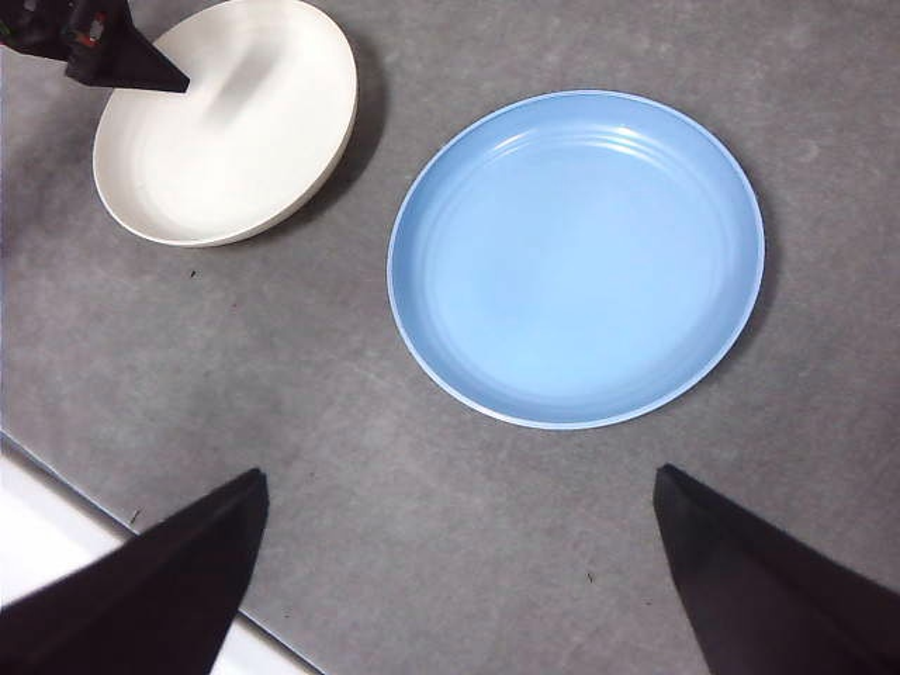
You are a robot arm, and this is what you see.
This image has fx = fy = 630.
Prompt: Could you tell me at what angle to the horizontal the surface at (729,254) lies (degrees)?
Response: 36

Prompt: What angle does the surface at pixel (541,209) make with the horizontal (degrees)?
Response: 3

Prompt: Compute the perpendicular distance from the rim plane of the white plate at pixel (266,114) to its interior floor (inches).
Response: 0.7

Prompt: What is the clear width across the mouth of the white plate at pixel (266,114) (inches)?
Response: 7.1

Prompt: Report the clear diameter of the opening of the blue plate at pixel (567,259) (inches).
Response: 7.5

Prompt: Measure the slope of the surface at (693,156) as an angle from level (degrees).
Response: 43

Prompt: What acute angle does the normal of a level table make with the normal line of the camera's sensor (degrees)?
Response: 24

